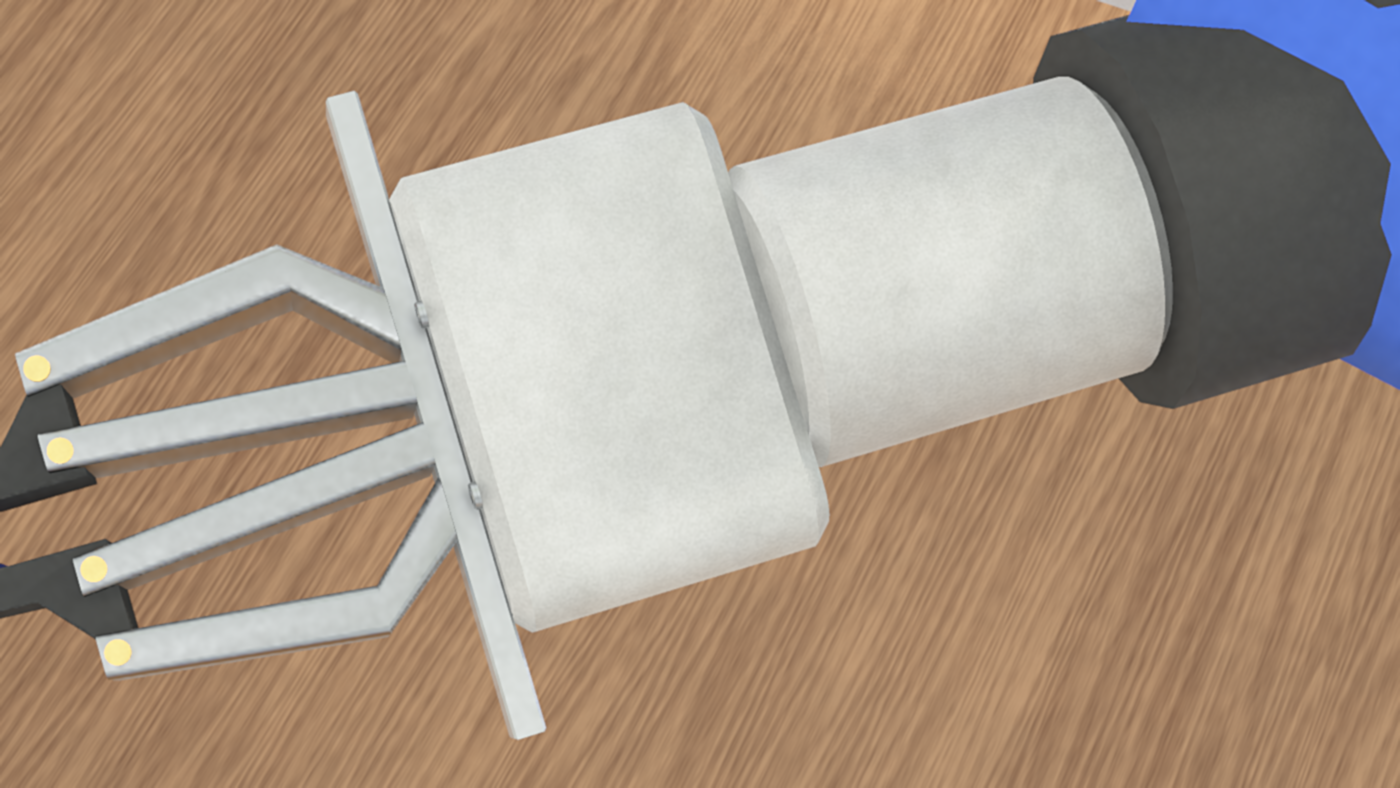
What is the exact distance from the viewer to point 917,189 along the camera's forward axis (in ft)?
1.469

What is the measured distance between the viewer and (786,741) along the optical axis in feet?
4.265

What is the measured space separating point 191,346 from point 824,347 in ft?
0.383

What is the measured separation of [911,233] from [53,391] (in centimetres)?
15.4

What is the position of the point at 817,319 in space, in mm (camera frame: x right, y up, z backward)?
(21, 13, -440)

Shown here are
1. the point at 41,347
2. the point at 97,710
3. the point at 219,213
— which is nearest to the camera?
the point at 41,347

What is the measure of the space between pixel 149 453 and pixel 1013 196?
6.31 inches

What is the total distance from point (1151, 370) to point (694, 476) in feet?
0.318

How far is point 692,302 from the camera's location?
1.480ft

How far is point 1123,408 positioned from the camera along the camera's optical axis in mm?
1406

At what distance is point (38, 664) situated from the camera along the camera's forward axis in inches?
52.59

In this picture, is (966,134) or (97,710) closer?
(966,134)

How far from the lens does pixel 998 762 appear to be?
1.291 meters

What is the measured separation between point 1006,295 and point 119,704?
3.165ft

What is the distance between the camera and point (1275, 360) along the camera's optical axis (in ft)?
1.535

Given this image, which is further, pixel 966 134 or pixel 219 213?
pixel 219 213

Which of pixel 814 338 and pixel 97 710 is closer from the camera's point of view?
pixel 814 338

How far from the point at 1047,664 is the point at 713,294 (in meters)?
0.902

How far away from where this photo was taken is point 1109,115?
457mm

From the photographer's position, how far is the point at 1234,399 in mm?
1408

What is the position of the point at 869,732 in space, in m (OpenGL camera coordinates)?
(0.089, -0.177, -1.302)

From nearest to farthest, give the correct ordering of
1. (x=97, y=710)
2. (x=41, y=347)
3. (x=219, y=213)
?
(x=41, y=347) < (x=97, y=710) < (x=219, y=213)

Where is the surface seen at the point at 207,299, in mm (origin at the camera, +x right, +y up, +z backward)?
(-87, 17, -441)
